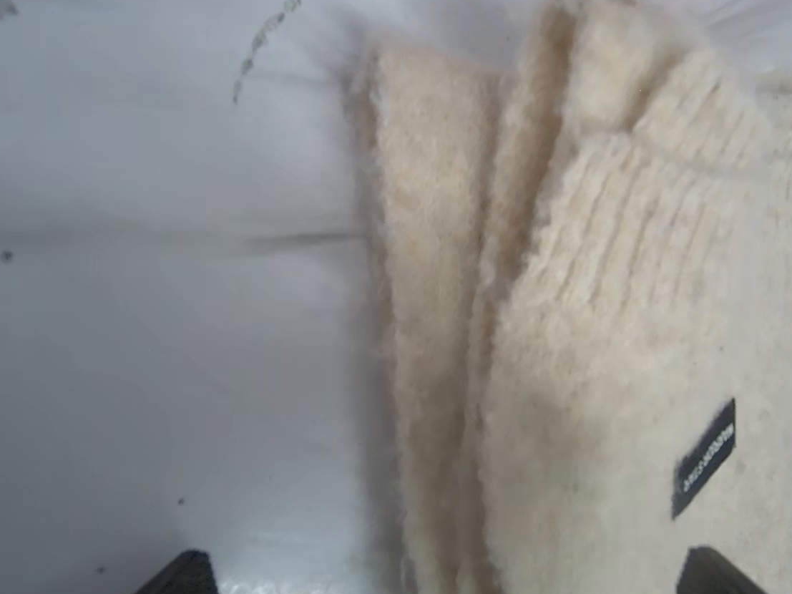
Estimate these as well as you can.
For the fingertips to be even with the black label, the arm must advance 7 cm.
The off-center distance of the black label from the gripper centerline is 9 cm right.
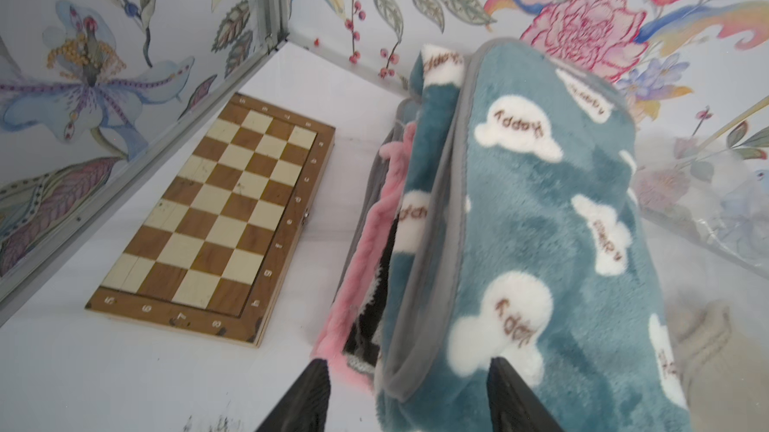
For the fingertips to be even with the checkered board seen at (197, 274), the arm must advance 13 cm.
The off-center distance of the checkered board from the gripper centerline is 18 cm left.
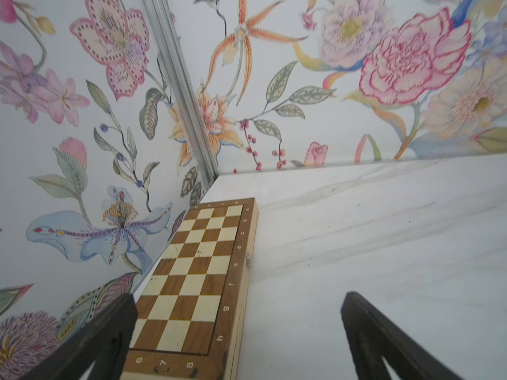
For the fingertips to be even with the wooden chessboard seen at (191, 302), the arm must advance 9 cm.
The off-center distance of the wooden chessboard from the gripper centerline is 5 cm left.
